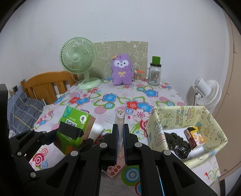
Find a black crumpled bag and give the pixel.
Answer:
[176, 143]

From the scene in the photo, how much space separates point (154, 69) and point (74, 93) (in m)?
0.498

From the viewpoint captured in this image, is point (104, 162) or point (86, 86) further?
point (86, 86)

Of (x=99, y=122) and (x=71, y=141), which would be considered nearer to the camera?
(x=71, y=141)

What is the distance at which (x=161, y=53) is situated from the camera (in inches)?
22.19

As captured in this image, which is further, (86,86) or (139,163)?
(86,86)

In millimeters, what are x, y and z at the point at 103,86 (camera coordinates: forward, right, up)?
(578, -102, 109)

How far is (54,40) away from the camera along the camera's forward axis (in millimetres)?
503

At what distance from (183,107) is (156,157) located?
0.214 m

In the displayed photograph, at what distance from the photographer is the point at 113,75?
56.8 centimetres

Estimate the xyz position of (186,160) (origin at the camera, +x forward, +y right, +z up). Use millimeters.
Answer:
(162, 175, -150)

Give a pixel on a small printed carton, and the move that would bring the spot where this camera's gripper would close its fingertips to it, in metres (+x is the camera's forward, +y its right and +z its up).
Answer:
(194, 138), offset (0.059, 0.213, -0.063)

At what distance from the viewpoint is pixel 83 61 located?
1.405 feet

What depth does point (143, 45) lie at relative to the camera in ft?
1.801

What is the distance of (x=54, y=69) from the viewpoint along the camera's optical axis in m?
0.653

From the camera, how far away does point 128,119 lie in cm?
32.7

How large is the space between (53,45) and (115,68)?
2.027 ft

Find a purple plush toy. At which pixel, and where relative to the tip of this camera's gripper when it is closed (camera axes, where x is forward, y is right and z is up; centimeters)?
(122, 71), offset (41.4, 1.3, 23.3)

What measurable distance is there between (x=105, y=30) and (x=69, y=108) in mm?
633

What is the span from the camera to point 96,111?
0.371 meters

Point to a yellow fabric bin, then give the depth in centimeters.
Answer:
(172,119), 22.9 centimeters

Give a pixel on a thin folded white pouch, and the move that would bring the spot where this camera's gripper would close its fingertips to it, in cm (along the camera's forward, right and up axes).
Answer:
(120, 120), offset (-1.3, -0.1, 1.4)
